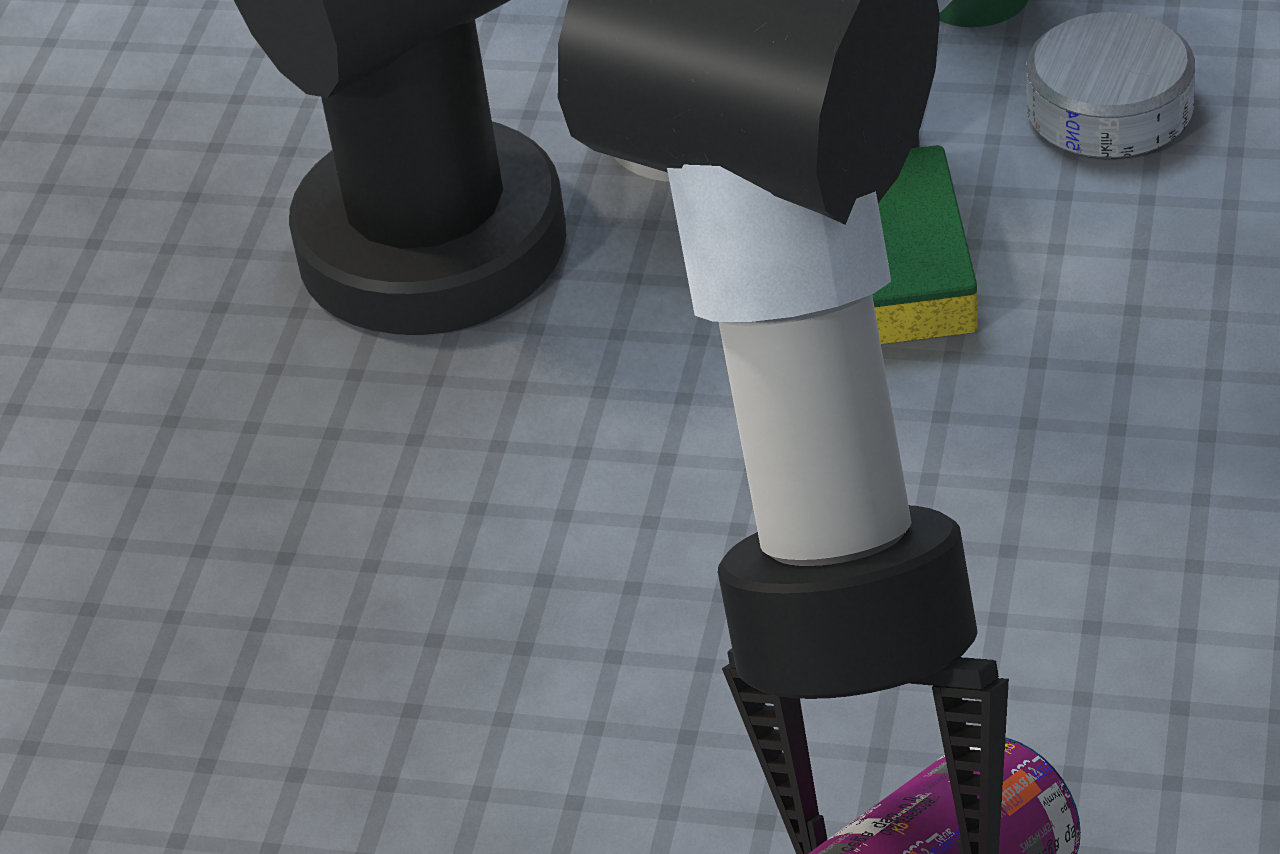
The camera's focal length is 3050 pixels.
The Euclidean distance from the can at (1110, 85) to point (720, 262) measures 0.7 meters.
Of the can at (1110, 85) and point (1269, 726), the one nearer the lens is point (1269, 726).
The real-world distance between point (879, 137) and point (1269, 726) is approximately 0.5 meters.
